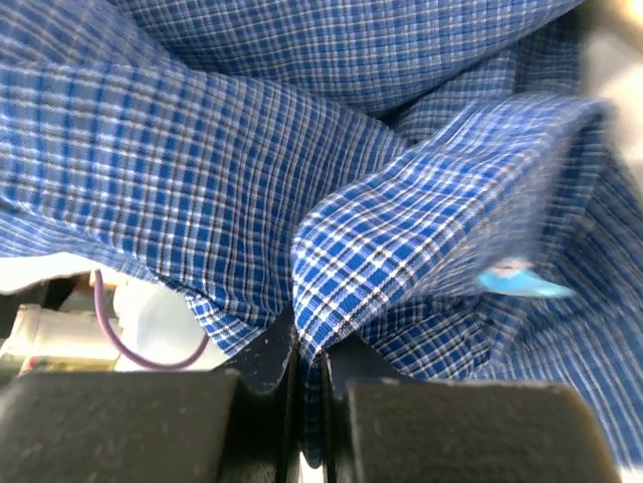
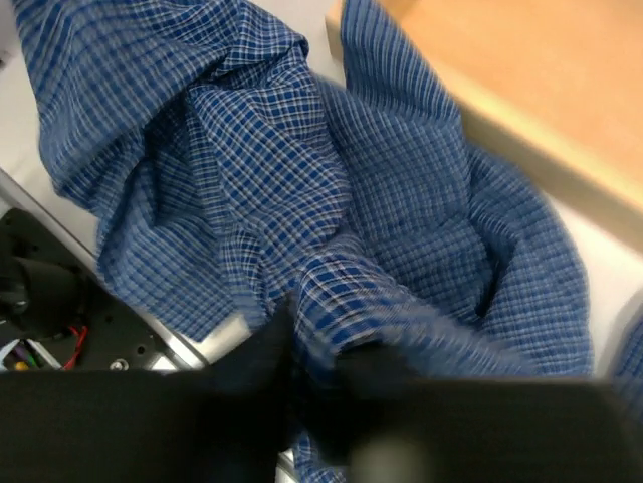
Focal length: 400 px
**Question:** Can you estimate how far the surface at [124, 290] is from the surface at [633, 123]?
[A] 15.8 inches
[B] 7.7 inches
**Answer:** [A] 15.8 inches

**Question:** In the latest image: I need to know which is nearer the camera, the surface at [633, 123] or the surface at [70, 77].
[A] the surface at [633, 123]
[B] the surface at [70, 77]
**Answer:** [B] the surface at [70, 77]

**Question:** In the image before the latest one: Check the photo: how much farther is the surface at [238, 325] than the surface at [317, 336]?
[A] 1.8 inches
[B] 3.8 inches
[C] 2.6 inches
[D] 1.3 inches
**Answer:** [A] 1.8 inches

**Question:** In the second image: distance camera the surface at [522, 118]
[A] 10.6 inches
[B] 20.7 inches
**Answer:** [A] 10.6 inches

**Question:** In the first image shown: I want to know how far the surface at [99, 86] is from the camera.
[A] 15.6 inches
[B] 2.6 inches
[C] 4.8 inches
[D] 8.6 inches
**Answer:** [C] 4.8 inches

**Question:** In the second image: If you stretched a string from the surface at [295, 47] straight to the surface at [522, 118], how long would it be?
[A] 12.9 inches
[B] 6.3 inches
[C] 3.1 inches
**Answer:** [B] 6.3 inches

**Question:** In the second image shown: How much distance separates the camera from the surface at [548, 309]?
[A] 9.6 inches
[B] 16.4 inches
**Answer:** [A] 9.6 inches

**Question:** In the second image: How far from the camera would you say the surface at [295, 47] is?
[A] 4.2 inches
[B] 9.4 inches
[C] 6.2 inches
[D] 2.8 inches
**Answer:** [B] 9.4 inches

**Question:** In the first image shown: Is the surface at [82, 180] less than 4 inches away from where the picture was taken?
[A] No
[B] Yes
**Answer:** [A] No

